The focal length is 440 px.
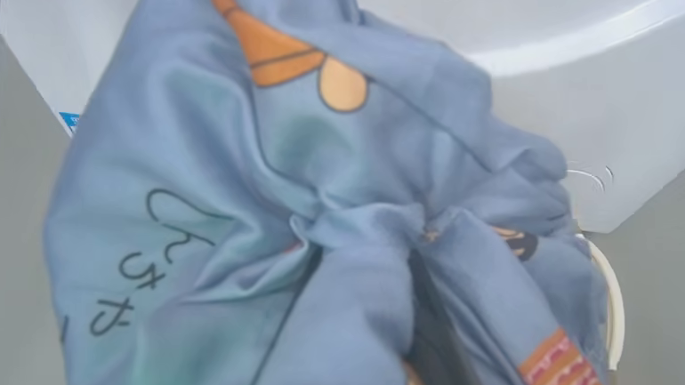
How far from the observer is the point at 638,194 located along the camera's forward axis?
1.374 feet

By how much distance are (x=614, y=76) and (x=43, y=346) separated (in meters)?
0.529

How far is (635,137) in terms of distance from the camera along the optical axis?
1.157ft

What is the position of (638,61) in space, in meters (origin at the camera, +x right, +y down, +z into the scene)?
(0.209, -0.092, 0.288)

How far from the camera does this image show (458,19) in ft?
0.975

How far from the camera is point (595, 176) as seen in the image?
0.402m

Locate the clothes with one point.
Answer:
(210, 218)

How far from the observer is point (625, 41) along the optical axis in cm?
27.6

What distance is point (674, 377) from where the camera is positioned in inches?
15.46

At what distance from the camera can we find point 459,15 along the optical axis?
11.61 inches

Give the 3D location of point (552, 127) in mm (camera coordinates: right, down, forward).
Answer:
(174, -54, 351)

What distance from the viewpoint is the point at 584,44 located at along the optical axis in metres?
0.288

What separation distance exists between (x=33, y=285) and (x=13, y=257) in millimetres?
42

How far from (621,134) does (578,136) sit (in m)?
0.035

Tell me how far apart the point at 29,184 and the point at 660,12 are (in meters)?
0.610
